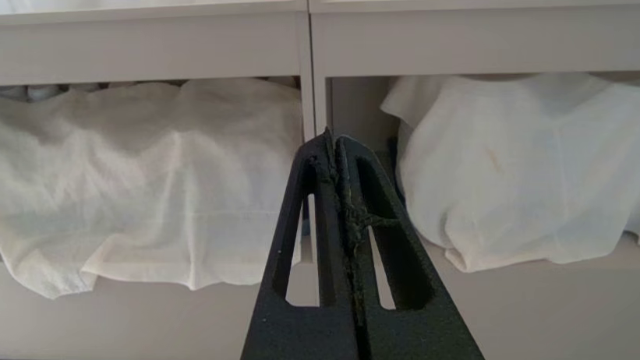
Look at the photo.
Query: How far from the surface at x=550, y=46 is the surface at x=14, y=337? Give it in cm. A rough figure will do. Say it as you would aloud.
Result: One hundred twenty-one centimetres
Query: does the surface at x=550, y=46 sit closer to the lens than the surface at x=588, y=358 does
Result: Yes
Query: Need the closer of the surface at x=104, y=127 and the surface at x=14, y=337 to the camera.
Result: The surface at x=104, y=127
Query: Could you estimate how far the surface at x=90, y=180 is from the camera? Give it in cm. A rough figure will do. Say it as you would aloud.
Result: Ninety-two centimetres
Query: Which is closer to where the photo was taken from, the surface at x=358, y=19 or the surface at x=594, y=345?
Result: The surface at x=358, y=19
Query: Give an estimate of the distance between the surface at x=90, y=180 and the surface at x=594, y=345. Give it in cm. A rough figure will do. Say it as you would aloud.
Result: One hundred five centimetres
